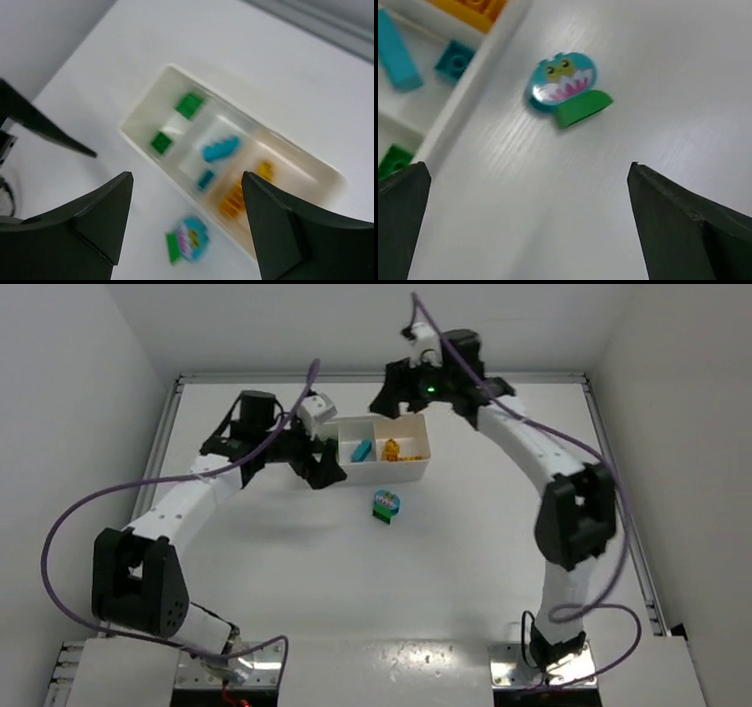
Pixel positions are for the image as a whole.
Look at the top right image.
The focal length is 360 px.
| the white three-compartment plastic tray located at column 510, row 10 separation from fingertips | 14.9 centimetres. |
